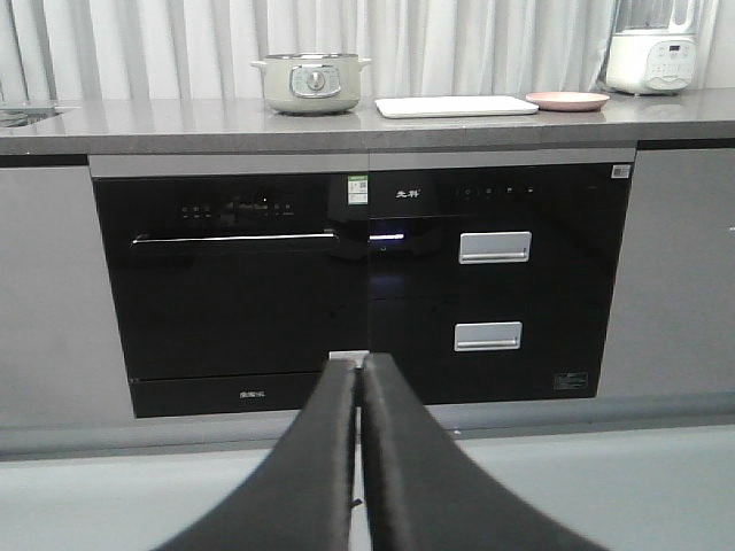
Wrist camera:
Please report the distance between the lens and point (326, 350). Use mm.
Depth: 1394mm.
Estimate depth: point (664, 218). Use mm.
Maybe 1312mm.
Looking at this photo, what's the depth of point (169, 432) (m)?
Its depth is about 1.46m.
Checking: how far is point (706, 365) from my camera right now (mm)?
Close to 1478mm.
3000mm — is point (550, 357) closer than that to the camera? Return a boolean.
True
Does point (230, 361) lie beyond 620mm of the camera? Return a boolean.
True
